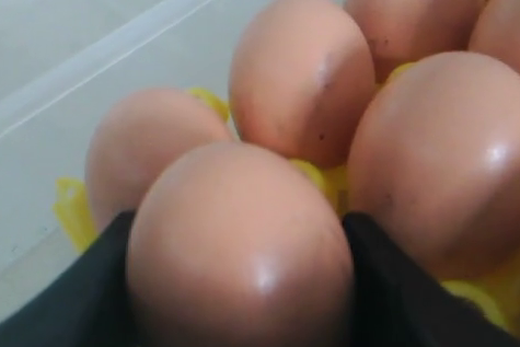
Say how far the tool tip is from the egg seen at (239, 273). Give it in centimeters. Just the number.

3.5

